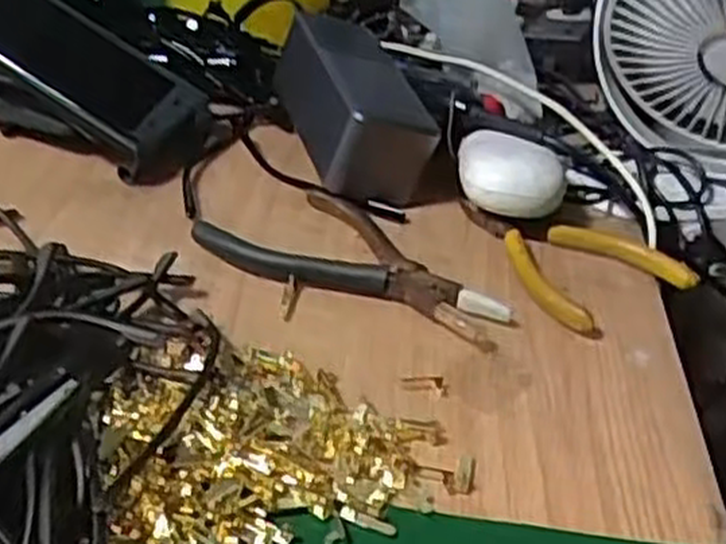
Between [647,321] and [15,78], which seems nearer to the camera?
[647,321]

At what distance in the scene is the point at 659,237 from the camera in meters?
0.533

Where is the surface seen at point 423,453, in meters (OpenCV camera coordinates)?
(0.023, 0.068, 0.355)

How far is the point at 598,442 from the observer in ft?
1.228

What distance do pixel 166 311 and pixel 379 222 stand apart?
0.135 m

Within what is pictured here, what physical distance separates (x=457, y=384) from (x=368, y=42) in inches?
10.10

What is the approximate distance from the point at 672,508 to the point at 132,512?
0.620ft

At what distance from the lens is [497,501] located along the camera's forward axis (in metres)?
0.338

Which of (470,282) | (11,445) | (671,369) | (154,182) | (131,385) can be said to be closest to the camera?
(11,445)

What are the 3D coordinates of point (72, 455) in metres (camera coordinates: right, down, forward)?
(-0.096, 0.060, 0.313)

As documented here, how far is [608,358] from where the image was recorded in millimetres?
419

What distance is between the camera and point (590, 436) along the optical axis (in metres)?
0.376

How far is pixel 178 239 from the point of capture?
1.514ft

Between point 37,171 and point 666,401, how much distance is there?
34.8 cm

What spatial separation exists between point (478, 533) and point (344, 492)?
0.048m

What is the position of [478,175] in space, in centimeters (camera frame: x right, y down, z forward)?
(5.9, -4.9, 48.4)

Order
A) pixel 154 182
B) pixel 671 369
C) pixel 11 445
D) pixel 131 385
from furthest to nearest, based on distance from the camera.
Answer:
1. pixel 154 182
2. pixel 671 369
3. pixel 131 385
4. pixel 11 445

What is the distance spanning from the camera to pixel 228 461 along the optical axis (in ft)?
1.086

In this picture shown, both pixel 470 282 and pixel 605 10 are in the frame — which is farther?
pixel 605 10

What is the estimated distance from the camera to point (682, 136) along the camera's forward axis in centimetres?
58.1

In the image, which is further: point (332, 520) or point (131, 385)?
point (131, 385)

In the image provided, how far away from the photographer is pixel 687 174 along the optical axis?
1.805ft

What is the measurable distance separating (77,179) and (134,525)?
26.5 cm
